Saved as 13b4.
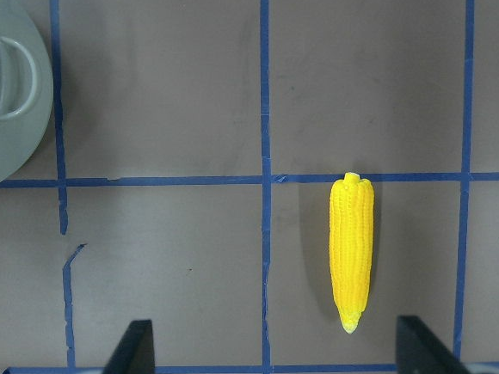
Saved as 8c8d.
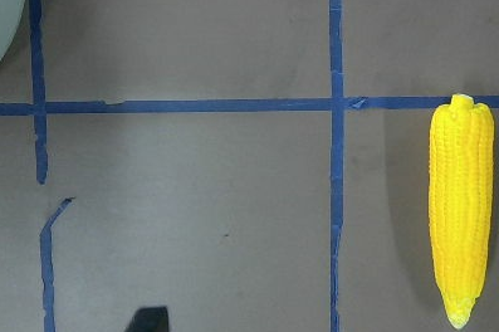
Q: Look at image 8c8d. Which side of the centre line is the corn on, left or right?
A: Right.
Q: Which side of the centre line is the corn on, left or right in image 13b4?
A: Right.
